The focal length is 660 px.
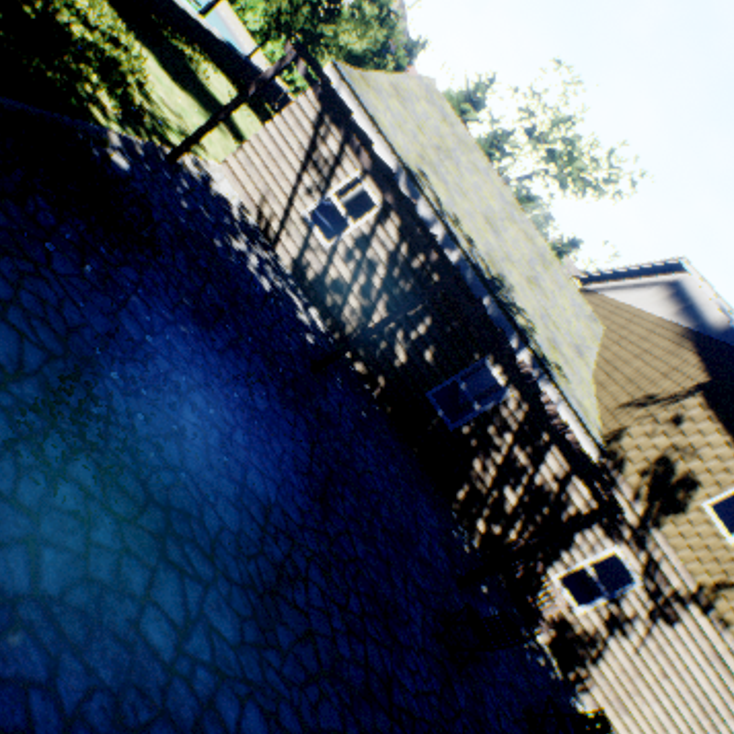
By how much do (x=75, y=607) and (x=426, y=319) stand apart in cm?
1140

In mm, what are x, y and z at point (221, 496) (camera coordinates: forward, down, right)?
(6946, 1372, -1589)

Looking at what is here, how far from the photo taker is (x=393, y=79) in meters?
19.6

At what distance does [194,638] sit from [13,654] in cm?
177

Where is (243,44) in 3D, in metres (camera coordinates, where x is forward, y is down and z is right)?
(35.26, -18.01, -6.96)

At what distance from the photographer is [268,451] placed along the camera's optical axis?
8619 millimetres

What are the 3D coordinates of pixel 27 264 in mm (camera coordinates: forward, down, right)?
(6089, -1021, -3364)

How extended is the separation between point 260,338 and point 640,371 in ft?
36.5

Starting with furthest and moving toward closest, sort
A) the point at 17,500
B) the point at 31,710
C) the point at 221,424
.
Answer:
the point at 221,424, the point at 17,500, the point at 31,710

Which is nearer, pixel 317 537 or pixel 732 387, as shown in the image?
pixel 317 537

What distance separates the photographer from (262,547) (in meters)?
7.12

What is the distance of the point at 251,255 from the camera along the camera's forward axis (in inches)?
516

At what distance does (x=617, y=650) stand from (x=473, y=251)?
950 centimetres

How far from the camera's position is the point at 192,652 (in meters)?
5.24

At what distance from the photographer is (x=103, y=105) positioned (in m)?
10.4

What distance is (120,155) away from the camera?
986 cm

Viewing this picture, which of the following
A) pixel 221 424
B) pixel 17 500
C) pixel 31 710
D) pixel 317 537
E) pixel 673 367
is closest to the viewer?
pixel 31 710

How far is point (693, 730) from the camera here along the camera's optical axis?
1602 centimetres

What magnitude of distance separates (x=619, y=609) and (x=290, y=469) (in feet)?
33.5

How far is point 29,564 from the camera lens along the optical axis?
4263mm

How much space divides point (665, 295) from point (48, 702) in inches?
901

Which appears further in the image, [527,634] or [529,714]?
[527,634]

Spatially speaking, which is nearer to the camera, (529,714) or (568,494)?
(529,714)
